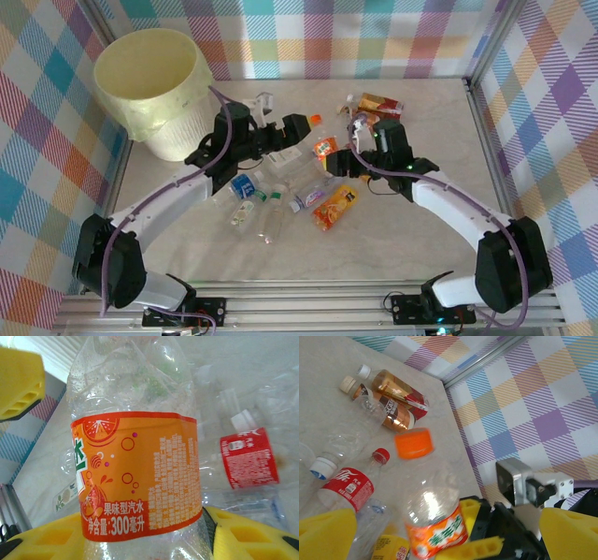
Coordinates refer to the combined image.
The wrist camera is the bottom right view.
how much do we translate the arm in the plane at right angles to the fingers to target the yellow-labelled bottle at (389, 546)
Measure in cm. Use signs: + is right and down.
-8.7, 18.6
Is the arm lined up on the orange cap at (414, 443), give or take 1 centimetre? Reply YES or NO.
NO.
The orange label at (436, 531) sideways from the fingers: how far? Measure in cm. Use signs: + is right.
-0.8
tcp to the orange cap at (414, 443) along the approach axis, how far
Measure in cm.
6.3
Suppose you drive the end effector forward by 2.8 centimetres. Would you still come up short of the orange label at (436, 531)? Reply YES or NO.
YES.
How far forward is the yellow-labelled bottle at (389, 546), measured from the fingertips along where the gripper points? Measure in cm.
11.8
